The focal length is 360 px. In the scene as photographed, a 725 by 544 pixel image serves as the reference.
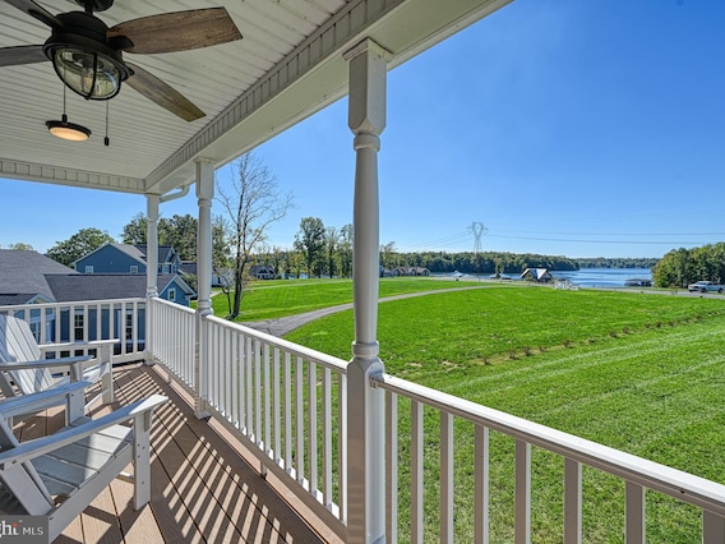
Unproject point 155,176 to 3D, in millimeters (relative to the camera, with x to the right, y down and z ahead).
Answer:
(-2739, -1256, 4848)

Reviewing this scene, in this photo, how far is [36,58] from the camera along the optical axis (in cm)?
172

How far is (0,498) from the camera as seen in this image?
157 centimetres

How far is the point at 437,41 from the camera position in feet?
5.37

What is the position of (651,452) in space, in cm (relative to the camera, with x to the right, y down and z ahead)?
(286, 179, 353)

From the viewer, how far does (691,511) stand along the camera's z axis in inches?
89.3

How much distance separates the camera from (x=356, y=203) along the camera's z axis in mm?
1708

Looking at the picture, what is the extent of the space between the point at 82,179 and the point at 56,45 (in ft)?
13.7

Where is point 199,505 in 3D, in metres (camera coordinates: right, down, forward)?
(-0.95, 1.37, 2.15)

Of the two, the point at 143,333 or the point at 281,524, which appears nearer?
the point at 281,524

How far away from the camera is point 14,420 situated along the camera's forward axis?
2949mm

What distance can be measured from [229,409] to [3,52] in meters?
2.55

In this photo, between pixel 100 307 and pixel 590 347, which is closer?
pixel 100 307

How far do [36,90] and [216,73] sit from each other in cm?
144

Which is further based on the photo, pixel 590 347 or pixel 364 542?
pixel 590 347

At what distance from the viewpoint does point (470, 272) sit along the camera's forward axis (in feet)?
20.7

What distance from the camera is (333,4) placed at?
5.49ft

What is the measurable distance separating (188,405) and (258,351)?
5.54 ft

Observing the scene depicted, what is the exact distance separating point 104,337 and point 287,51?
6.88 meters

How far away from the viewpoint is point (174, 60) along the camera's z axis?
2.26 m

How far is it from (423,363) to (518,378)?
1823 millimetres

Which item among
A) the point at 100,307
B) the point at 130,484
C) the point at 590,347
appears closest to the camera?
the point at 130,484

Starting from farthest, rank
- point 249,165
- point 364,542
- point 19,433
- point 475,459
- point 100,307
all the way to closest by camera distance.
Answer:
1. point 249,165
2. point 100,307
3. point 19,433
4. point 364,542
5. point 475,459
